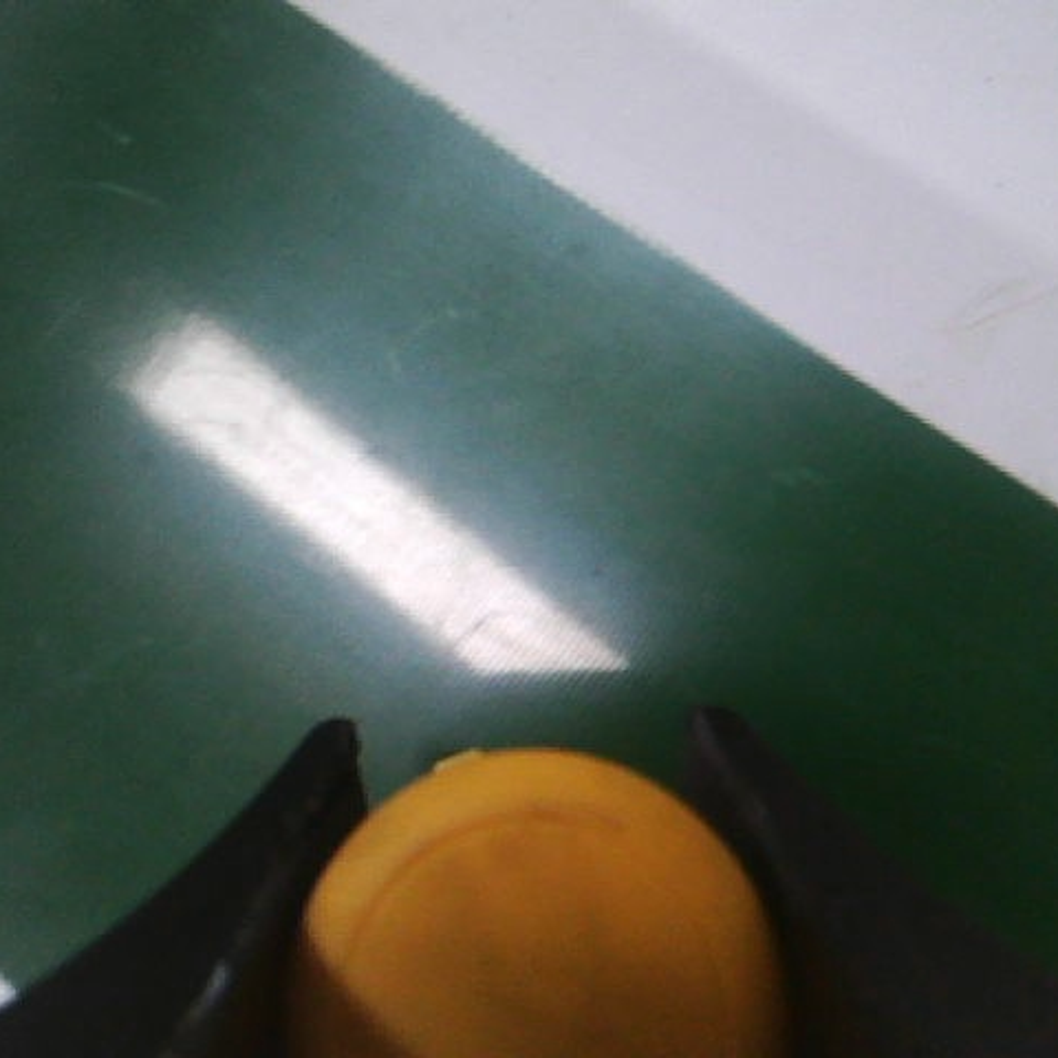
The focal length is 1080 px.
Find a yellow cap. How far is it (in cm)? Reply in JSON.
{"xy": [532, 904], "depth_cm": 7.9}
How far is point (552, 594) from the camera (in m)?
0.16
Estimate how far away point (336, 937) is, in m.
0.08
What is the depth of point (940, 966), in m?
0.07
